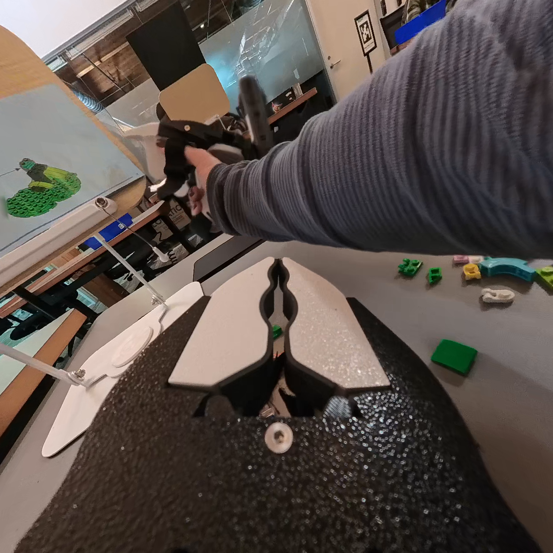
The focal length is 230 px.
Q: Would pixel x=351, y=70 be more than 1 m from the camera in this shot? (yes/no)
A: yes
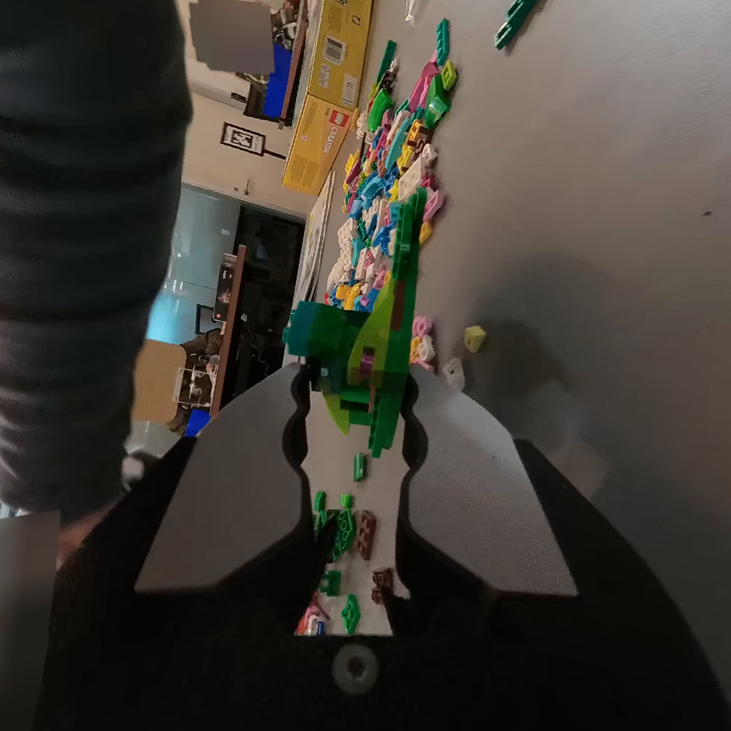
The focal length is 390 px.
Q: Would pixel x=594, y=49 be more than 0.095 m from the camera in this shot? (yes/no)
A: yes
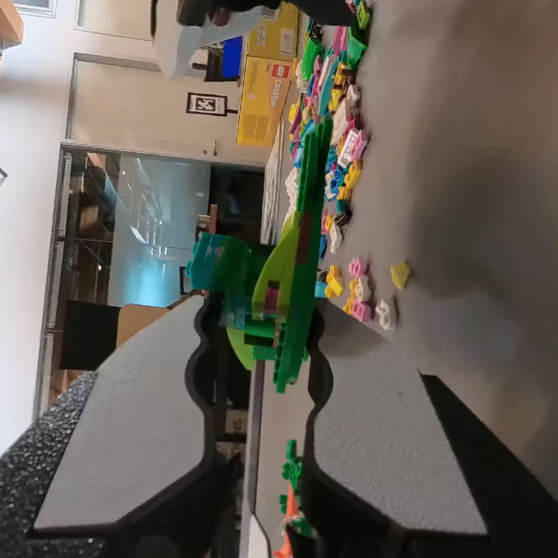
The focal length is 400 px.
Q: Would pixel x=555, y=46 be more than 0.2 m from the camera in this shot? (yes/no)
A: no
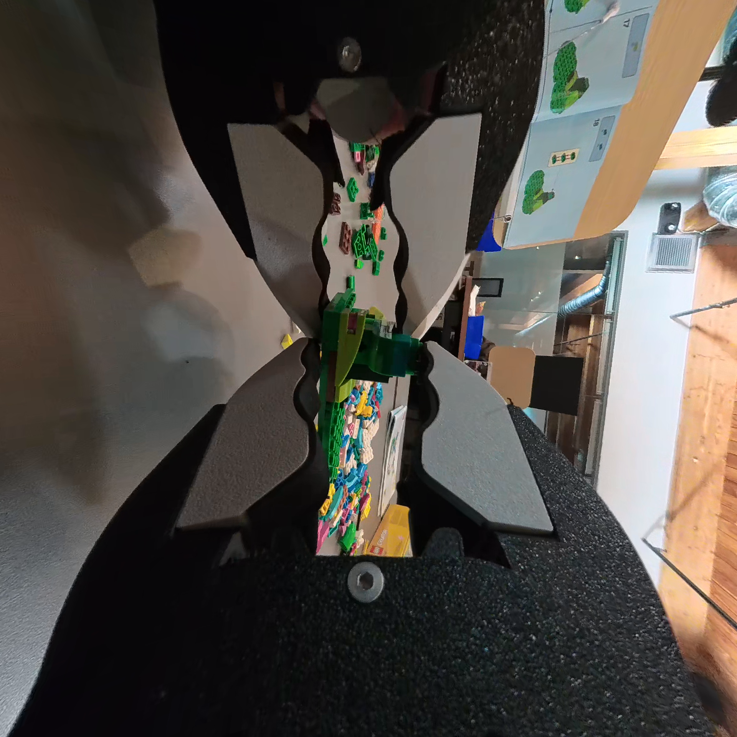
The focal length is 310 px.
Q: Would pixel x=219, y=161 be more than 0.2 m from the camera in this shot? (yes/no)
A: no
